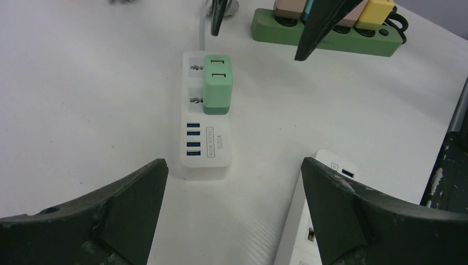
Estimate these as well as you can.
On the horizontal axis of the image, the gripper is positioned relative to the green plug on the right.
For the white plastic power strip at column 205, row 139 versus the green plug in the camera frame, the vertical direction is down.
In image terms, to be aligned with the gripper, the white plastic power strip must travel to the right.
